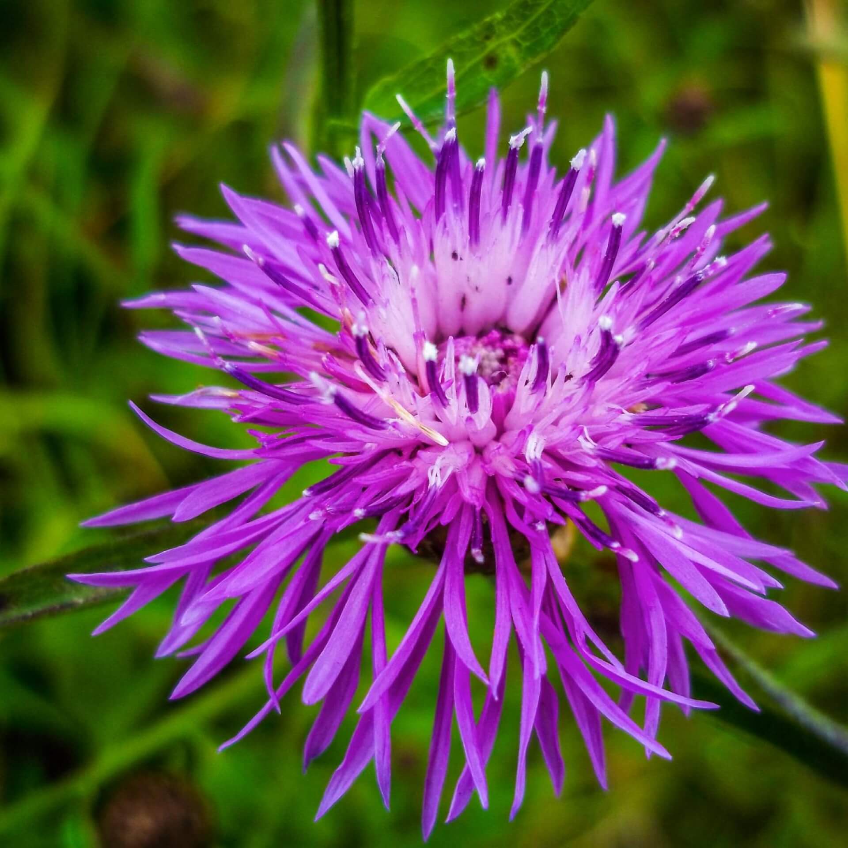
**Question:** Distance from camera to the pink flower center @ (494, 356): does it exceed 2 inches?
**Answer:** yes

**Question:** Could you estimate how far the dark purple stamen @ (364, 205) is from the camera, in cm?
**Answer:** roughly 8 centimetres

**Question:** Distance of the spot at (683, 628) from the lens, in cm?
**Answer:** roughly 8 centimetres

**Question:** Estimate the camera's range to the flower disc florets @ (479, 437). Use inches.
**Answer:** roughly 3 inches

